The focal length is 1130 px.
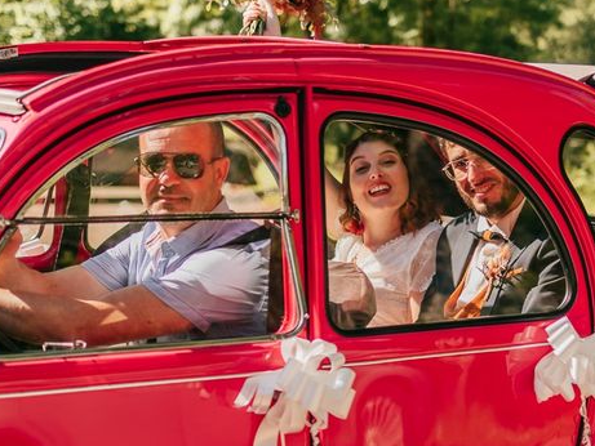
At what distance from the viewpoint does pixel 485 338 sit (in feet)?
9.83

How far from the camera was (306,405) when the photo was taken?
8.96ft

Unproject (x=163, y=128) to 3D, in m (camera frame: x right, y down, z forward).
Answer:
(-0.33, -0.23, 2.78)

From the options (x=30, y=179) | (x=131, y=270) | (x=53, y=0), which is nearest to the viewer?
(x=30, y=179)

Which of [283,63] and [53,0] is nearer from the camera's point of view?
[283,63]

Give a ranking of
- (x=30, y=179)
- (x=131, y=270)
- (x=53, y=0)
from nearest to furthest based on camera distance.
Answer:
(x=30, y=179) < (x=131, y=270) < (x=53, y=0)

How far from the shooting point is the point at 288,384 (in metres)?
2.72

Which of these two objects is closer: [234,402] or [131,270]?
[234,402]

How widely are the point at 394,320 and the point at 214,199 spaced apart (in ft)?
1.88

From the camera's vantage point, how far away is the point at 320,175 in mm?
2871

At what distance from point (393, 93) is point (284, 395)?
843 millimetres

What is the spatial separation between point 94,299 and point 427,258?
929mm

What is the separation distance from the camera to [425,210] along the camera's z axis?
3169 millimetres

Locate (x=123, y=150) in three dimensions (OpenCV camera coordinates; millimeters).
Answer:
(-434, -182, 2825)

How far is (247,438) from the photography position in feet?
8.90

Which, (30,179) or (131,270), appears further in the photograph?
(131,270)

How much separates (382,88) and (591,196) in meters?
1.40

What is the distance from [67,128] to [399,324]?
1002 mm

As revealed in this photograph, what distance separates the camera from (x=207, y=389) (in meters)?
2.68

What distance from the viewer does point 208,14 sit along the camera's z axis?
2017 cm

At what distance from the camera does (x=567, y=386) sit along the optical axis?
3041 millimetres

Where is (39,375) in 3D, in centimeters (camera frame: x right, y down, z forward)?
(-58, 34, 253)

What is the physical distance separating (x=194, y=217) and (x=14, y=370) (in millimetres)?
576
